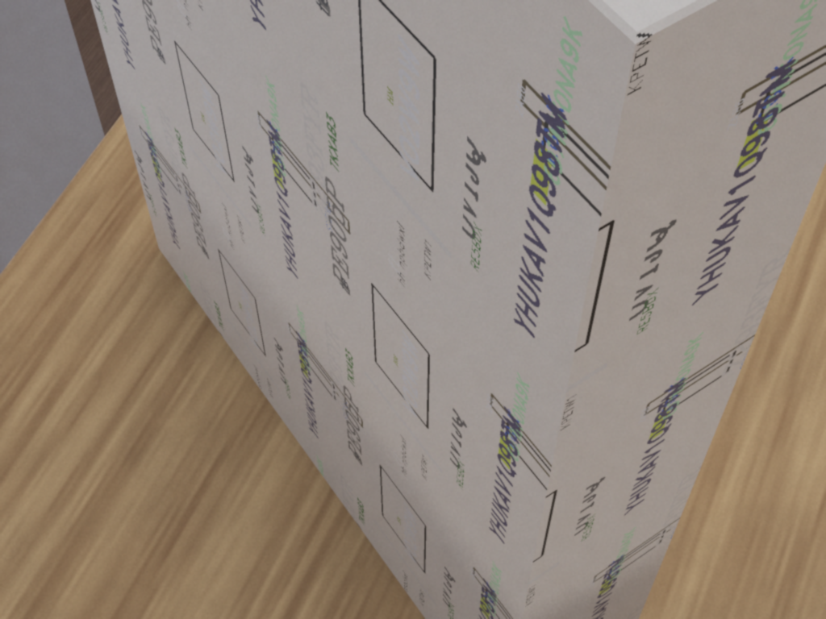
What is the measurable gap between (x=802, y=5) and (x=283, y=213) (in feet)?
0.54

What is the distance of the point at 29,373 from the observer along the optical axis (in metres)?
0.45

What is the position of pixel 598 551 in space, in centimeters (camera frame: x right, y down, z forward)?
(4.3, 5.6, 30.8)

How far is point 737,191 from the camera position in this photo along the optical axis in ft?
0.66

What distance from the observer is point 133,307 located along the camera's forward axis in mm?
463

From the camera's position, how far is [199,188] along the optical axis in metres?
0.37

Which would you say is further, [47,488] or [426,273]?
[47,488]

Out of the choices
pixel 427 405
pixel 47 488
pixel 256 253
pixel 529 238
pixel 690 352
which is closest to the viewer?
pixel 529 238

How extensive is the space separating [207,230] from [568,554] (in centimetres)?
15.8

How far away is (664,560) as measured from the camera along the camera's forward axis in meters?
0.41

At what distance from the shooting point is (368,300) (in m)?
0.29

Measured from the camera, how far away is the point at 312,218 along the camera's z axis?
295 millimetres

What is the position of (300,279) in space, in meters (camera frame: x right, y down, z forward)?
(-0.028, -0.008, 0.330)

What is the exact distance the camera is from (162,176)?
1.342 feet

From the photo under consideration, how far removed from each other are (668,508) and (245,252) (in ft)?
0.44

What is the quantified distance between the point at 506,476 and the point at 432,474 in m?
0.05

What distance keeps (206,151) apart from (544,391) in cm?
15.2

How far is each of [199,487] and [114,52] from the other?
13.9 centimetres

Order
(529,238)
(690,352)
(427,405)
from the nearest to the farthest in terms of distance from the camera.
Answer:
(529,238), (690,352), (427,405)

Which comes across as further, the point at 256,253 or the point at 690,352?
the point at 256,253

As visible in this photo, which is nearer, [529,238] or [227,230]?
[529,238]

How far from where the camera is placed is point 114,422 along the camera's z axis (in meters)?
0.44

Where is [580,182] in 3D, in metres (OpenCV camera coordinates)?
(0.023, -0.017, 0.180)
